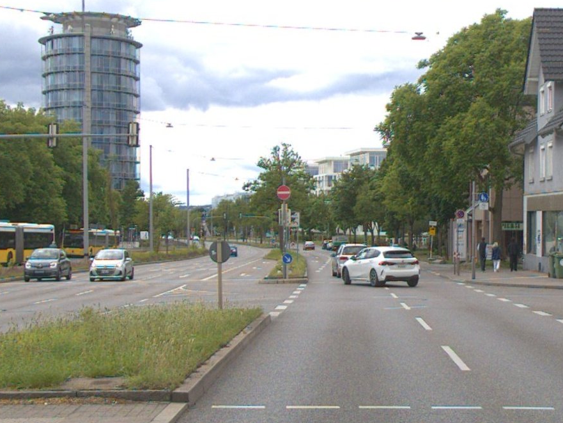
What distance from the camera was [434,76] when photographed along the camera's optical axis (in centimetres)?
6142

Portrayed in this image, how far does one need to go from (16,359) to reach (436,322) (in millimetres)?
10962

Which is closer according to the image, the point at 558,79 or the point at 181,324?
the point at 181,324

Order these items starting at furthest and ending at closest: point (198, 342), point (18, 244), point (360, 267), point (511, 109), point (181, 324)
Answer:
point (18, 244) → point (511, 109) → point (360, 267) → point (181, 324) → point (198, 342)

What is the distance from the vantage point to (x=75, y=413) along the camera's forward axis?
9337 mm

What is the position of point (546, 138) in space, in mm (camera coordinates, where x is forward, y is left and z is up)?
(48525, -12650, 3351)

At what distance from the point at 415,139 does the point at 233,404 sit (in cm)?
5228

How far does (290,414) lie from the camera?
9378mm

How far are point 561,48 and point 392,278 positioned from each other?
51.4ft

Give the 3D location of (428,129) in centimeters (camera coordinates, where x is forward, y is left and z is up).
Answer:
(6011, -859, 457)

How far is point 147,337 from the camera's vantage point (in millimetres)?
13052

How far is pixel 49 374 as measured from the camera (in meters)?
10.2

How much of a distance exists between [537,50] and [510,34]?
1203 cm

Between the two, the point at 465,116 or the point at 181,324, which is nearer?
the point at 181,324

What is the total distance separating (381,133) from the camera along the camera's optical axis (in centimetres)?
6324

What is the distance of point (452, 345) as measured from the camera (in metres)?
15.6

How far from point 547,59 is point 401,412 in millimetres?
39490

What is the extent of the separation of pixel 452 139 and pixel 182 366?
161ft

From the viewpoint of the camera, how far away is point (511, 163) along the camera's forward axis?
60.7 meters

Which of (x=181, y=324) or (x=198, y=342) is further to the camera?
(x=181, y=324)

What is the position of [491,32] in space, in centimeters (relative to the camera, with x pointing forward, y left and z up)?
(6149, -1261, 1027)

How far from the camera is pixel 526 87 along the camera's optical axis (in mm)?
50515

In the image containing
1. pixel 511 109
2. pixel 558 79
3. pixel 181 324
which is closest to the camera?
pixel 181 324
